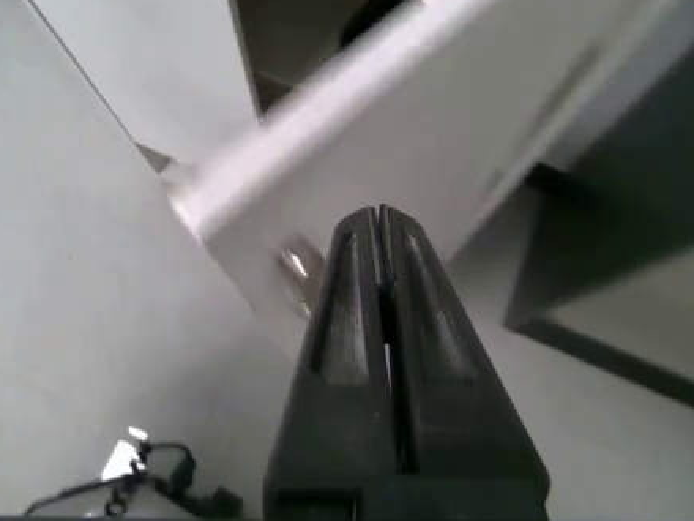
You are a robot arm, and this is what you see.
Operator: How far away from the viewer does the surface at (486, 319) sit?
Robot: roughly 0.972 meters
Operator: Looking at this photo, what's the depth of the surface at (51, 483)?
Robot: roughly 0.909 meters
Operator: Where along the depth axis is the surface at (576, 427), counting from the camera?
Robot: roughly 0.927 meters
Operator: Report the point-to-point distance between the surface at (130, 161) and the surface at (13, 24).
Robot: roughly 0.429 meters
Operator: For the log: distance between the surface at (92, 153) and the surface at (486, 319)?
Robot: roughly 0.845 meters
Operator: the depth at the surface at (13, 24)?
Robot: roughly 1.090 meters
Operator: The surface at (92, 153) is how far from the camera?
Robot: roughly 1.029 meters
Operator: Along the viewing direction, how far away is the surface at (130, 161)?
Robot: roughly 1.025 meters
